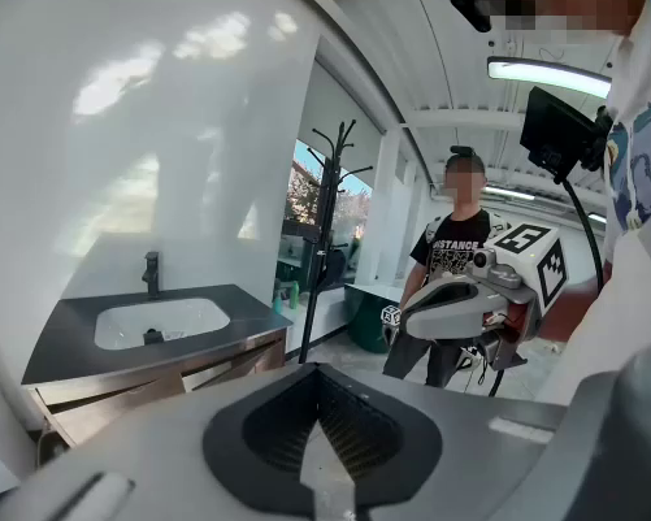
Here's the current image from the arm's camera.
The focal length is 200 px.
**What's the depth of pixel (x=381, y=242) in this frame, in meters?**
2.527 m

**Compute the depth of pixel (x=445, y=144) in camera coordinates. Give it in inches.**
106.1 in

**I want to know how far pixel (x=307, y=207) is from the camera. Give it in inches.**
67.3 in

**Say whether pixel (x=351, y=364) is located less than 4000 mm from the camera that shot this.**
Yes

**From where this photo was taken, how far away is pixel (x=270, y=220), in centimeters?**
110.3 cm

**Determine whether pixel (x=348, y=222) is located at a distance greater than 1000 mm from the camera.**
Yes

